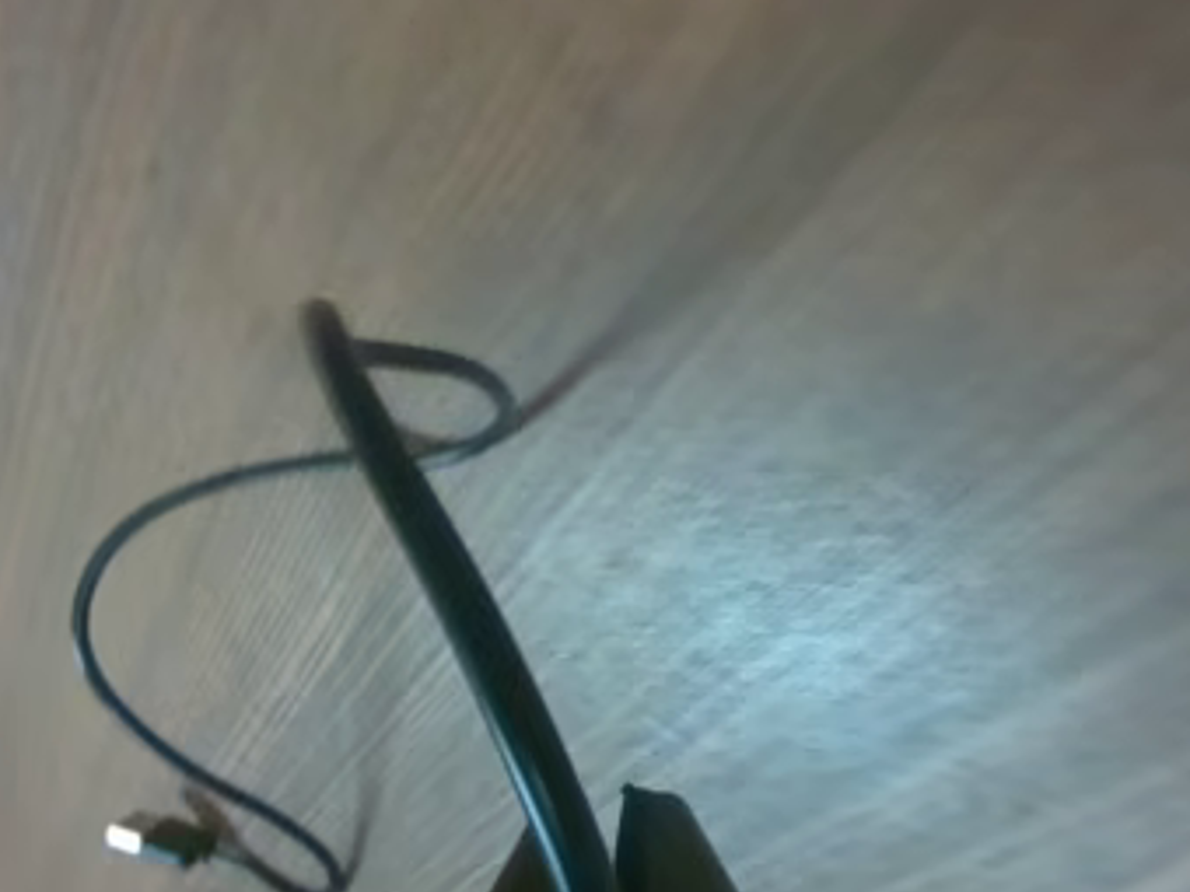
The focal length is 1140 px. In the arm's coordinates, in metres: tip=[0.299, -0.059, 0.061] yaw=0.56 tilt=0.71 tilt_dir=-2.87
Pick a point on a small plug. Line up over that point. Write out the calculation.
Small plug: at (162, 837)
Going straight down, the gripper lands at: (979, 592)
Error right in the image ~ -0.252 m
Error up in the image ~ -0.150 m
Image right, in the arm's axes = (cos(yaw), sin(yaw)) = (cos(0.56), sin(0.56)) = (0.847, 0.531)
Image up, in the arm's axes = (-sin(yaw), cos(yaw)) = (-0.531, 0.847)
Move = error right * image right + error up * image up = -0.252 * (0.847, 0.531) + (-0.150) * (-0.531, 0.847) = (-0.134, -0.261) m
Goal = tip + move = (0.299, -0.059) + (-0.134, -0.261) = (0.165, -0.320) m
Length of the move = sqrt((-0.134)**2 + (-0.261)**2) = 0.293 m
Lined up already (within 0.02 m)? 0.293 >= 0.02, so no
